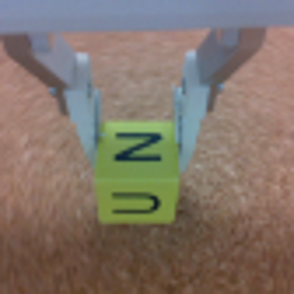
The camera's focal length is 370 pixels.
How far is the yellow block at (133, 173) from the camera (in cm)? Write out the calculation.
Physical span: about 3.7 cm
Opposite edges: (96, 173), (176, 173)
Apparent span = 176 - 96 = 80 px
Depth = focal length * physical span / apparent span = 370 * 3.7 / 80 = 17.1 cm
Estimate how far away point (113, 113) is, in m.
0.244
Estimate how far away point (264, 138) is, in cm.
24.1
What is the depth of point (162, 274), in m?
0.186
